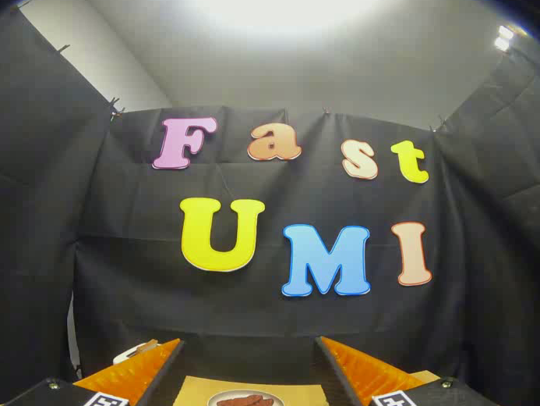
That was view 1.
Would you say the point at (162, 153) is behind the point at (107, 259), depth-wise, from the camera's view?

Yep

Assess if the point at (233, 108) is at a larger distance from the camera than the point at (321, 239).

Yep

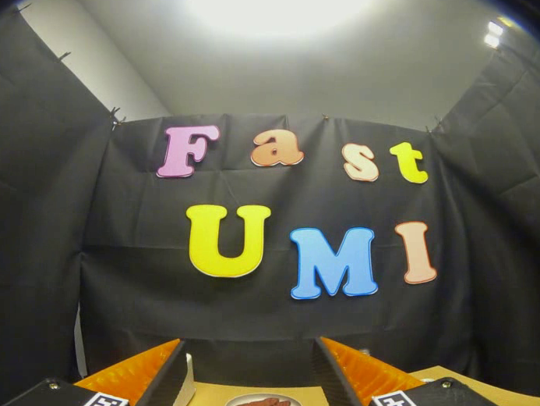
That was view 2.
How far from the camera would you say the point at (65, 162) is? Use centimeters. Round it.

77 centimetres

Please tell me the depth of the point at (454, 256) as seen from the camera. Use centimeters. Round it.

88 centimetres

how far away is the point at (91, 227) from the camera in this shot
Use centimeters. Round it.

87 centimetres

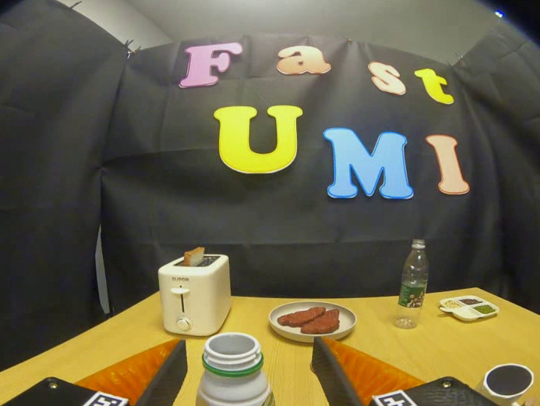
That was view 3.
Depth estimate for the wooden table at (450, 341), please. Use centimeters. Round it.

33 centimetres

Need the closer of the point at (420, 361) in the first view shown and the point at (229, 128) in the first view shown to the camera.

The point at (420, 361) in the first view shown

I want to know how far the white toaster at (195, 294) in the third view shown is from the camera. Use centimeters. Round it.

42 centimetres

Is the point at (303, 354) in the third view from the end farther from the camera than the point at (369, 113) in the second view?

Nope

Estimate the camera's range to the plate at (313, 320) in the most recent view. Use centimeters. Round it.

51 centimetres

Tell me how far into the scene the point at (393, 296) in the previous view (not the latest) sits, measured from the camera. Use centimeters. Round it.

82 centimetres

